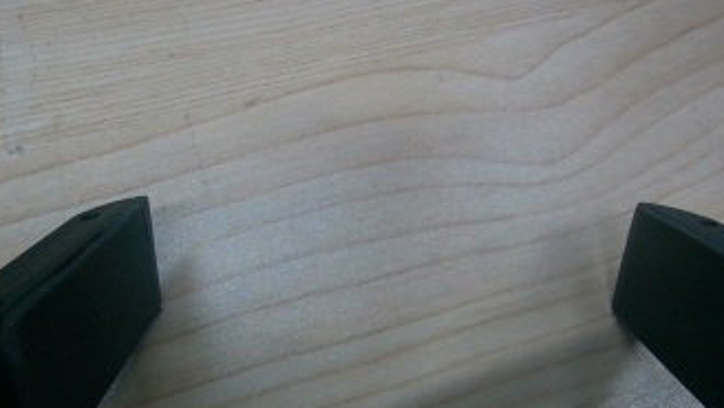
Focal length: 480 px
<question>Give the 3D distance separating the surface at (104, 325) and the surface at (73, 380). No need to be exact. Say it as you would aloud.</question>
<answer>one centimetre</answer>
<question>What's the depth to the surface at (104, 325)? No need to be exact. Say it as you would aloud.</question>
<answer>seven centimetres</answer>
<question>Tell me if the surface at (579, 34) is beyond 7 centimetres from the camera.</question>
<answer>yes</answer>
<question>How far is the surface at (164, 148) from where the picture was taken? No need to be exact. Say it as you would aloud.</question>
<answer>eleven centimetres</answer>
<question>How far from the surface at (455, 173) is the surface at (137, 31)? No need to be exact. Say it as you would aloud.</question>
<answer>nine centimetres</answer>
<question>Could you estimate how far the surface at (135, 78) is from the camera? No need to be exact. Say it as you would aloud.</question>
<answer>twelve centimetres</answer>
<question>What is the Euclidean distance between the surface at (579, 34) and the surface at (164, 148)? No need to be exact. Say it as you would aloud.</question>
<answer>eleven centimetres</answer>
